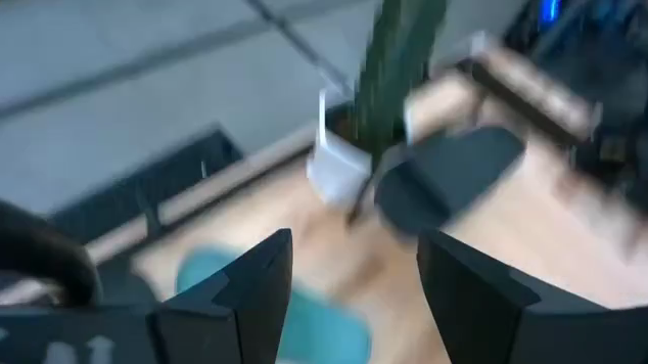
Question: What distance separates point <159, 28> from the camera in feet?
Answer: 6.5

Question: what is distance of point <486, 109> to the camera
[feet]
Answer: 2.4

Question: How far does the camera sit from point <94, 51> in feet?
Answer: 5.9

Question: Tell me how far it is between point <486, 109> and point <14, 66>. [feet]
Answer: 7.1

